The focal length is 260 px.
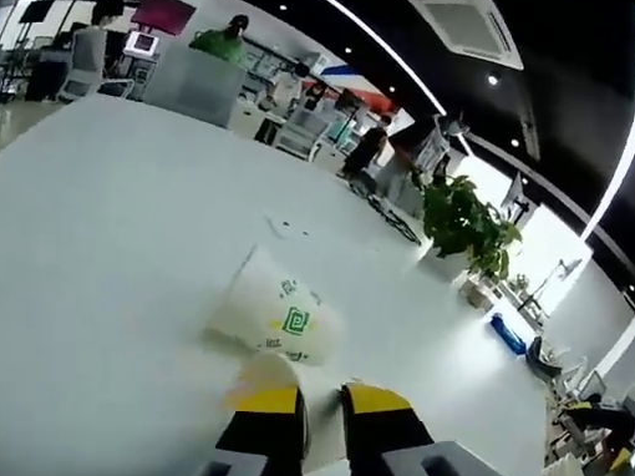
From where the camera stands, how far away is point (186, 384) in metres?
0.130

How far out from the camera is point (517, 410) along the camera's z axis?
1.006ft

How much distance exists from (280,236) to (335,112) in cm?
391.8

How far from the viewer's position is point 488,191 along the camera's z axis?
4.839 meters

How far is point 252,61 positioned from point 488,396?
5.264m

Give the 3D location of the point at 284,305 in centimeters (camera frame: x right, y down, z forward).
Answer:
(-2.1, 4.2, 15.8)

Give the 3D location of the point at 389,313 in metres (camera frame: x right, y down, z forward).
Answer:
(0.102, 0.106, 0.355)

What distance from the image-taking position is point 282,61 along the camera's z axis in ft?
14.050

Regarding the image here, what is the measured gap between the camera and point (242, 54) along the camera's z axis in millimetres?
1760

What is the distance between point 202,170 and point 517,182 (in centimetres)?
221.7

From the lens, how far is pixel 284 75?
11.571 feet

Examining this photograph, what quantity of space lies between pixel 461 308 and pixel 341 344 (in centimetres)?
50.4

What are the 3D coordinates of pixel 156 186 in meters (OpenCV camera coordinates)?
(-0.211, -0.072, 0.295)

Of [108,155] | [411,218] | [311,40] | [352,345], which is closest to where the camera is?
[352,345]

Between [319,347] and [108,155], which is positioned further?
[108,155]

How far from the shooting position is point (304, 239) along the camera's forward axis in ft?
1.314

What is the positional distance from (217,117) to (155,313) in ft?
4.083

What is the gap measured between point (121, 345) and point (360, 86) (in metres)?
6.472

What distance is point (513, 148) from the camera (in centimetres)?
400.8

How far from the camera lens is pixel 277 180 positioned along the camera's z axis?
0.596 m

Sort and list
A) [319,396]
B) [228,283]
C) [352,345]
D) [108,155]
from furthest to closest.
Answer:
[108,155]
[352,345]
[228,283]
[319,396]

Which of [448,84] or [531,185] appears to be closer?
[448,84]

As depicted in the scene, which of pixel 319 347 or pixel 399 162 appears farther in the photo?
pixel 399 162
